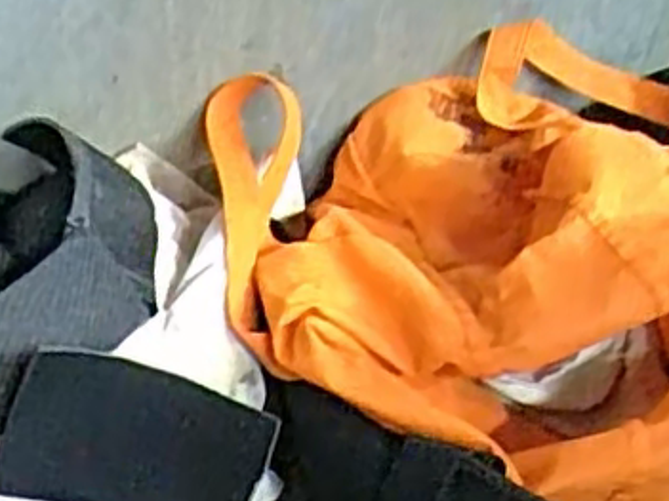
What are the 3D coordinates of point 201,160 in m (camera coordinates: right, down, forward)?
(-0.075, -0.050, 0.618)

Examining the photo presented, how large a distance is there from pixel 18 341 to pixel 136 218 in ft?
0.290

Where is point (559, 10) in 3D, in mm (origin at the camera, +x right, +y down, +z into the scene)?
(134, -144, 696)

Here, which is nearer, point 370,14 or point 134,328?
point 134,328

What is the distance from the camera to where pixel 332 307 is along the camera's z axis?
52.1cm

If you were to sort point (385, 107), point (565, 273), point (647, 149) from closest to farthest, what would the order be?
1. point (565, 273)
2. point (647, 149)
3. point (385, 107)

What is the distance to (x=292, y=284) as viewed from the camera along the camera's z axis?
1.724 ft

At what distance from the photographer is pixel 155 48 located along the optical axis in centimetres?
55.5

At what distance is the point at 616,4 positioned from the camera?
0.728 meters

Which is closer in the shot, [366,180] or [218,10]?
[218,10]

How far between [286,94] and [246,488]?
218 millimetres

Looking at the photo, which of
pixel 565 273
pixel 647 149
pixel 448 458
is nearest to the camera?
pixel 448 458

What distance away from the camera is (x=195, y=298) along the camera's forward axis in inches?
20.42

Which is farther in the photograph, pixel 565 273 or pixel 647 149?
pixel 647 149

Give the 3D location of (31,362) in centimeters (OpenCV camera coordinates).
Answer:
(-12.9, 4.8, 46.0)

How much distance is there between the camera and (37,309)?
1.515ft

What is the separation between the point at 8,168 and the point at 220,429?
180 millimetres

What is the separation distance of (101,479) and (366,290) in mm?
158

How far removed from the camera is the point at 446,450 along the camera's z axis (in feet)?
1.575

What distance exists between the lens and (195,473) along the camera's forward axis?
47.8 cm

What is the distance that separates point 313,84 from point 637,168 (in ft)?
0.585

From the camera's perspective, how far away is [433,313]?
0.533 metres

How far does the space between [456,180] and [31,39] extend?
0.250 metres
